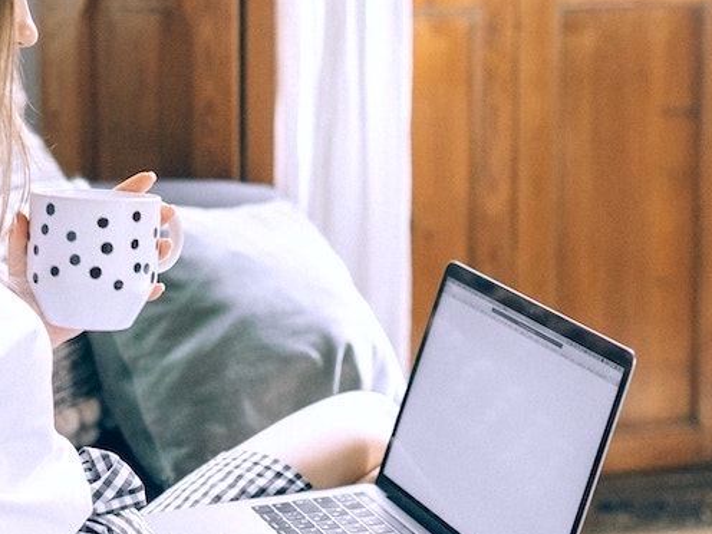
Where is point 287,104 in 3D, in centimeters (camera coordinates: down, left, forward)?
(-30, 12, 273)

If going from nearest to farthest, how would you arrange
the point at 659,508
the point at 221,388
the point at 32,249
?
the point at 32,249, the point at 221,388, the point at 659,508

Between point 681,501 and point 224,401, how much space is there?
1411 millimetres

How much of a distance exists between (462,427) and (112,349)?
0.78m

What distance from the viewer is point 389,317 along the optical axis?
2.83 meters

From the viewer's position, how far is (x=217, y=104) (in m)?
2.62

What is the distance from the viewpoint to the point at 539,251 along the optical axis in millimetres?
3011

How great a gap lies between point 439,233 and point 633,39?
539 millimetres

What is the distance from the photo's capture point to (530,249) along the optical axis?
3010 millimetres

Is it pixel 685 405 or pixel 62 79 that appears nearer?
pixel 62 79

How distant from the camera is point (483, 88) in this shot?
2945 millimetres

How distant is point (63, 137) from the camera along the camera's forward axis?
2628mm

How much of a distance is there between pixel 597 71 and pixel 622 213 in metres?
0.29

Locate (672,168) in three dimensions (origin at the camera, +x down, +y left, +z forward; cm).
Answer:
(-20, -63, 307)

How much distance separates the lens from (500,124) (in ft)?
9.70

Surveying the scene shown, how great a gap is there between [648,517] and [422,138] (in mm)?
882

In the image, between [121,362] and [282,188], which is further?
[282,188]

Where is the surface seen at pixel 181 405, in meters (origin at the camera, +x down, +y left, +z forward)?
(0.18, 0.23, 1.99)

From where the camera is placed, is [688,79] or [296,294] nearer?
[296,294]

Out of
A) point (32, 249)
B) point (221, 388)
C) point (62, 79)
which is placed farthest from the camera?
point (62, 79)

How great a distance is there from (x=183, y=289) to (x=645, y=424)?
4.58 feet

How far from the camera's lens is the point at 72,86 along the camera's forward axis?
262 centimetres

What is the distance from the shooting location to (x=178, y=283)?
2069 mm
